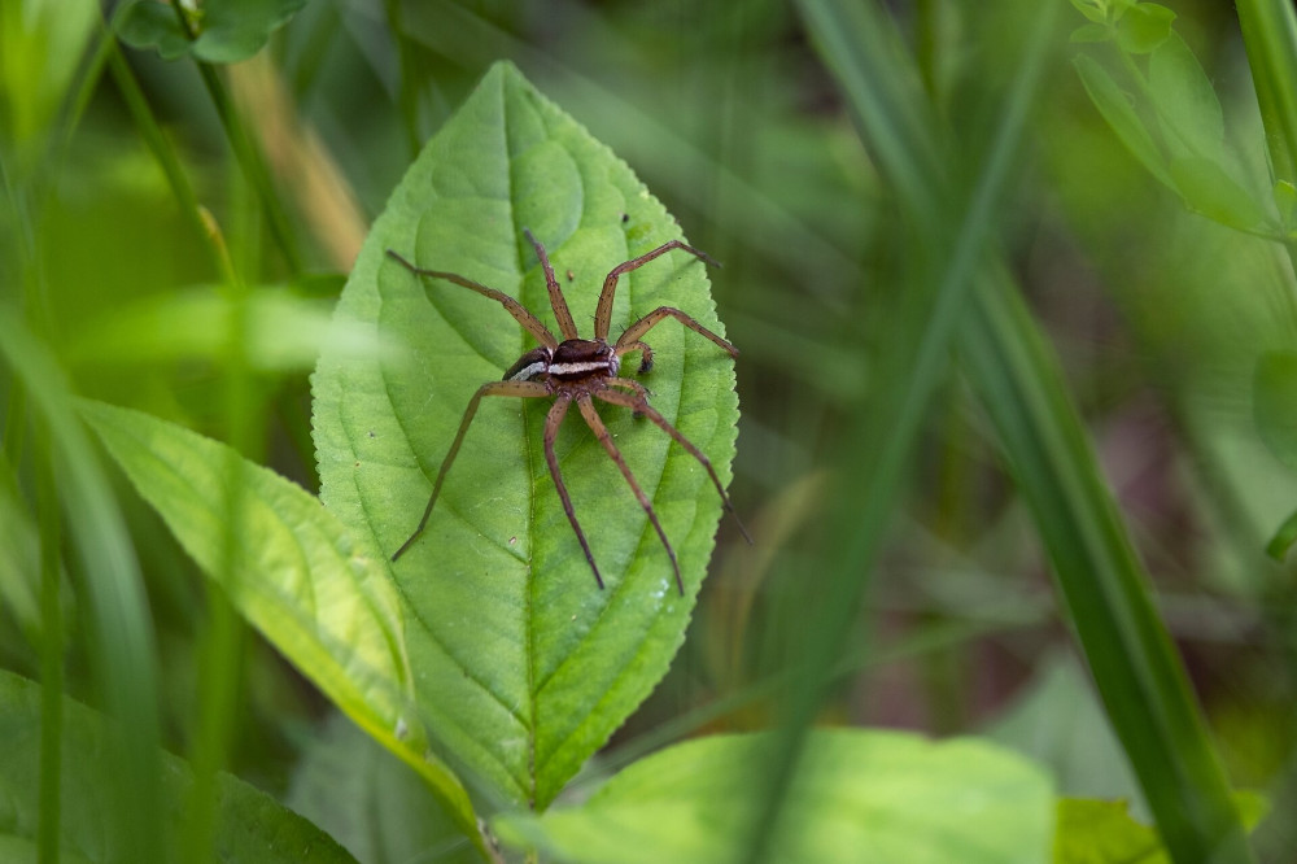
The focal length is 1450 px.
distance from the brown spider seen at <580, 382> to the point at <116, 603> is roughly 7 cm
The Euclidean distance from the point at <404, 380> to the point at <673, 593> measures 3 cm.
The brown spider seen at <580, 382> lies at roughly 16 cm from the camera.
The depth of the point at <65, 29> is 11 cm.
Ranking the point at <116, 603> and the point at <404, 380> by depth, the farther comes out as the point at <404, 380>.
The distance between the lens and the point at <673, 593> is 11 cm.
